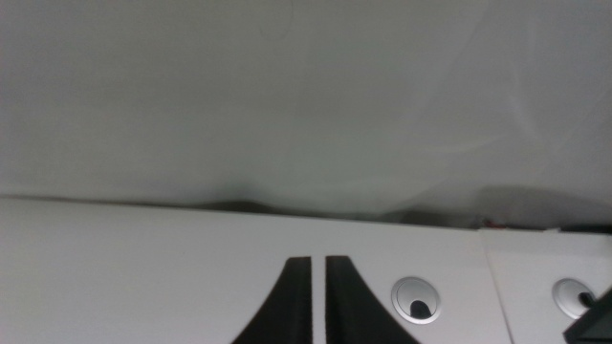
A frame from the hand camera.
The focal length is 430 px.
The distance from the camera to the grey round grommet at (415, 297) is 19 inches.
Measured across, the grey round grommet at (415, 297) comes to 2 inches.
